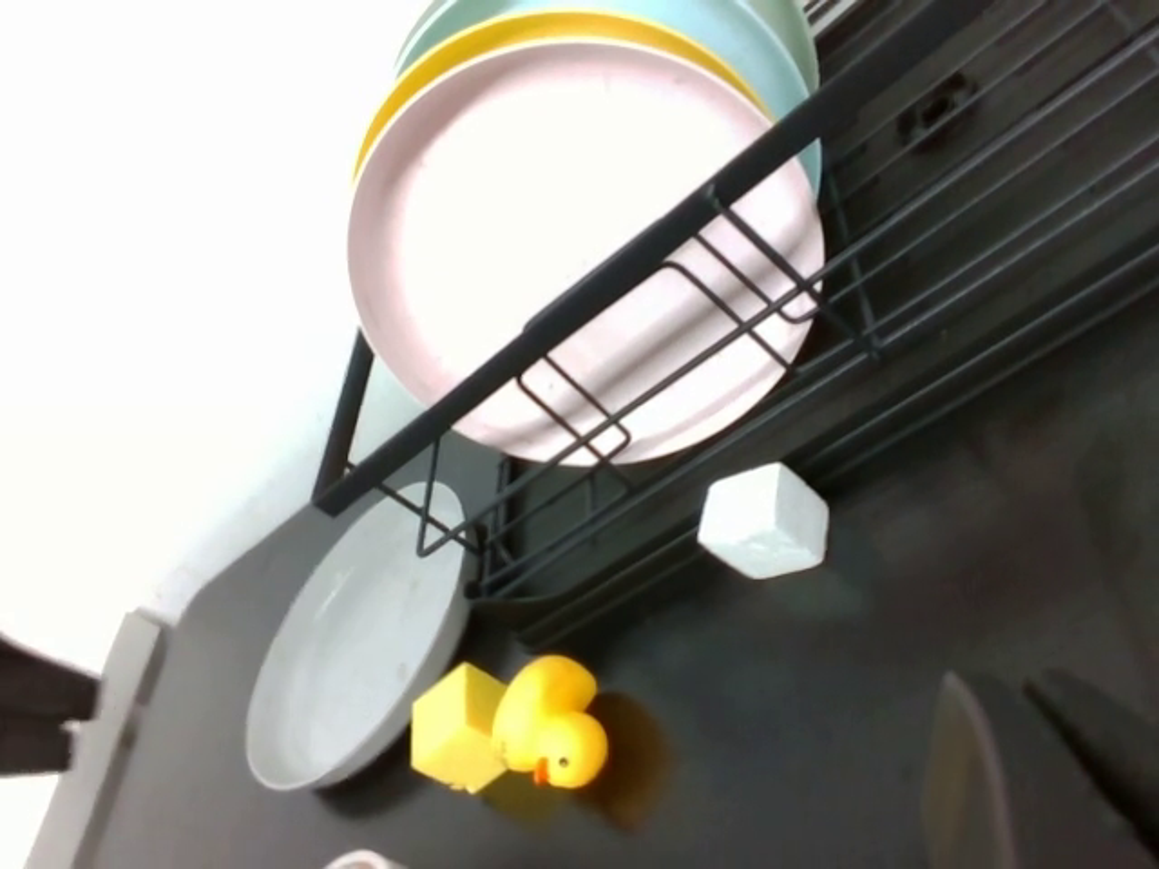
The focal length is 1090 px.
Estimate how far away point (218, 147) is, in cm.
67.6
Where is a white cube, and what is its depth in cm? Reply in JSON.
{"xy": [763, 520], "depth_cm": 40.7}
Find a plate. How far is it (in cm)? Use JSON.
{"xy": [372, 629], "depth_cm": 63.0}
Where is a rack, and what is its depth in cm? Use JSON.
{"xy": [960, 100], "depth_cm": 49.2}
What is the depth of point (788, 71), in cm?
44.8
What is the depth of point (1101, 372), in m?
0.373
